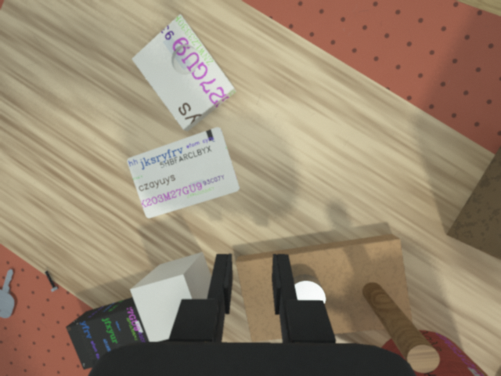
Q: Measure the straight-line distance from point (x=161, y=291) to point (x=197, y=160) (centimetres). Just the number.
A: 10.1
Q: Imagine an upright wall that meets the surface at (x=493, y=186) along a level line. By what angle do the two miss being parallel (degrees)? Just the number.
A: 0
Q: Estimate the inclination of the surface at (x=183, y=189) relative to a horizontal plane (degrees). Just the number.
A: 0
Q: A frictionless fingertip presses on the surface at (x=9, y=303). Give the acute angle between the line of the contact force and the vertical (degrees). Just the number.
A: 0
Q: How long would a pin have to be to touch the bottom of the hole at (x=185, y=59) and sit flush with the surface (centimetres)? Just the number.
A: 0.4
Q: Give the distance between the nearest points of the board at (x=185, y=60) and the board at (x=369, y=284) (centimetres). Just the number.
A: 11.2
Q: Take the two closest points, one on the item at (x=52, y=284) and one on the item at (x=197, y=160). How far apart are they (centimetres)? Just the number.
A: 11.3
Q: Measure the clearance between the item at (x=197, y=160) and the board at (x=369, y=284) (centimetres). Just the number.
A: 5.3
